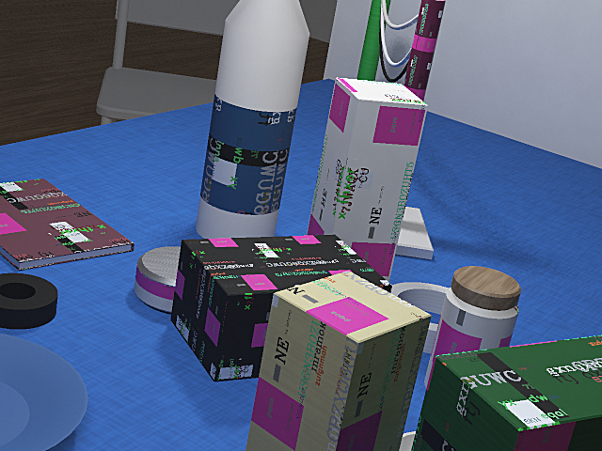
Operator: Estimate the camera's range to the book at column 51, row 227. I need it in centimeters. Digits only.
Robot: 108.4
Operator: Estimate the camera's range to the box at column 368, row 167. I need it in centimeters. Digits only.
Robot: 101.1
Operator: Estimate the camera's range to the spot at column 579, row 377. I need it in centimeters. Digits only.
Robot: 51.1
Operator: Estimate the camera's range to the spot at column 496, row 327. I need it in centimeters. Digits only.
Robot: 86.7
